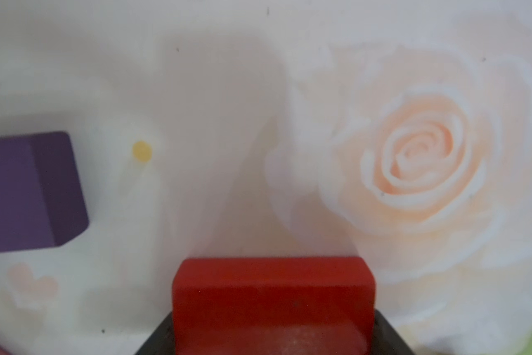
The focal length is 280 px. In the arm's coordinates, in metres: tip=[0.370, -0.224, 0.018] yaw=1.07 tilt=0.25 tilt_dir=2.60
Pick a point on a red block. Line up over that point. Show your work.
Red block: at (273, 287)
Spot straight below the gripper: (276, 328)
Gap right in the picture: about -0.001 m
Gap up in the picture: about 0.021 m
Picture right, in the arm's axes = (cos(yaw), sin(yaw)) = (cos(1.07), sin(1.07)) = (0.480, 0.877)
Picture up, in the arm's axes = (-sin(yaw), cos(yaw)) = (-0.877, 0.480)
Move = gap right * picture right + gap up * picture up = -0.001 * (0.480, 0.877) + 0.021 * (-0.877, 0.480) = (-0.019, 0.009) m
New position = tip + move = (0.370, -0.224) + (-0.019, 0.009) = (0.351, -0.215) m
Distance to move = sqrt((-0.019)^2 + 0.009^2) = 0.021 m
Already lined up (within 0.02 m)? 0.021 >= 0.02, so no
